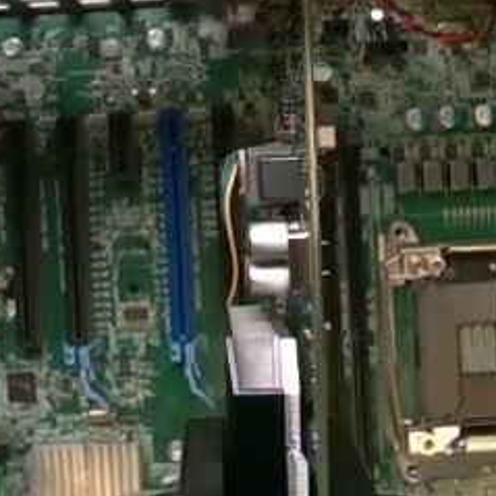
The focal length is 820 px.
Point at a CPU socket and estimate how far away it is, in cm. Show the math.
Pixel: (478, 347)
Endpoints: (475, 246), (486, 467)
Size in pixels = √((486 − 475)² + (467 − 246)²) = 221 px
Actual size ≈ 8.5 cm
Distance = focal length × actual size ÷ size in pixels = 820 × 8.5 ÷ 221 = 31.5 cm
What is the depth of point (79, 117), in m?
0.33
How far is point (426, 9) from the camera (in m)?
0.32
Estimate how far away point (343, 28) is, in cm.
31.9
